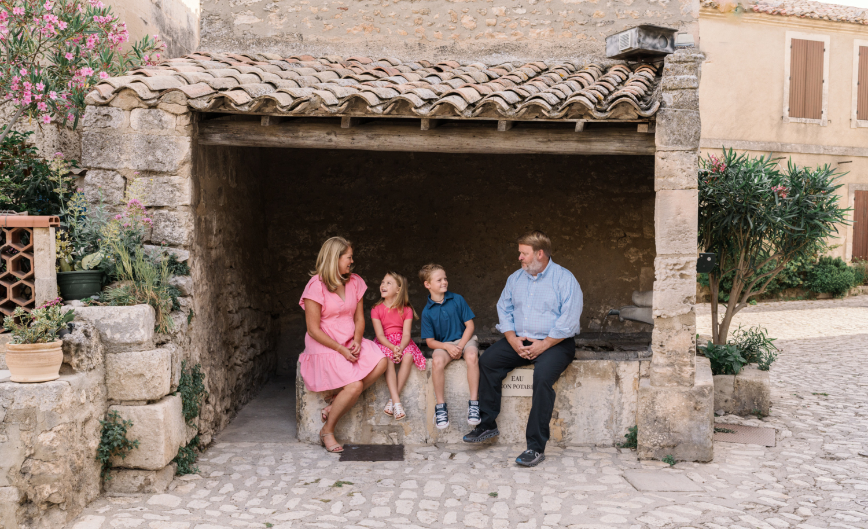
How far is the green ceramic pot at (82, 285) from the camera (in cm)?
392.4
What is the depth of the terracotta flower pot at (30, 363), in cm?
332.0
